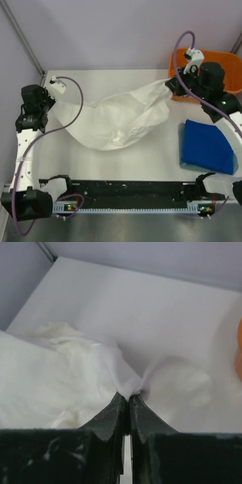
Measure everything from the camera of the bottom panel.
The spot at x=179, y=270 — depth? 593 mm.
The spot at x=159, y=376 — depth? 509 mm.
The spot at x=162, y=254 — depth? 573 mm.
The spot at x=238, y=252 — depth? 452 mm.
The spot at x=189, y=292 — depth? 580 mm.
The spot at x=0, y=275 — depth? 746 mm.
